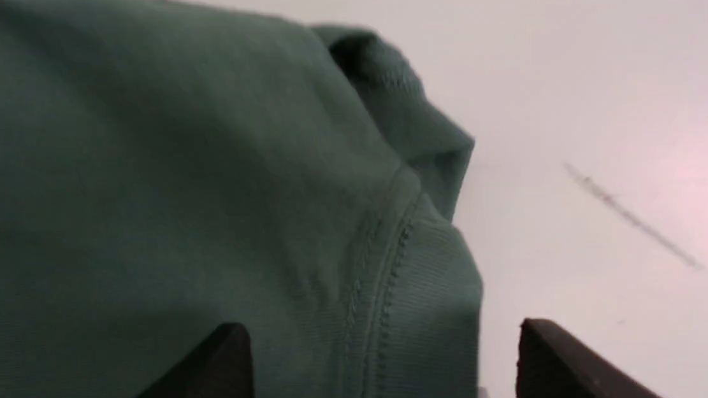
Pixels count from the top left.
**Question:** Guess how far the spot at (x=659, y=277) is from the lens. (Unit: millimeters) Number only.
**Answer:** 136

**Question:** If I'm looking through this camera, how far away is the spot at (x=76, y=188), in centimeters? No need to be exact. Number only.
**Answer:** 15

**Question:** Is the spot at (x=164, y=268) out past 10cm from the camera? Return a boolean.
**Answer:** true

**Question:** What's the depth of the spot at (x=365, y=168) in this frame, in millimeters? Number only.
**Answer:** 142

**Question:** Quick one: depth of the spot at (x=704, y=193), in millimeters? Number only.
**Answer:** 135

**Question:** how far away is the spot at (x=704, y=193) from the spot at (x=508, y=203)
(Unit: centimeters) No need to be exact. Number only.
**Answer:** 5

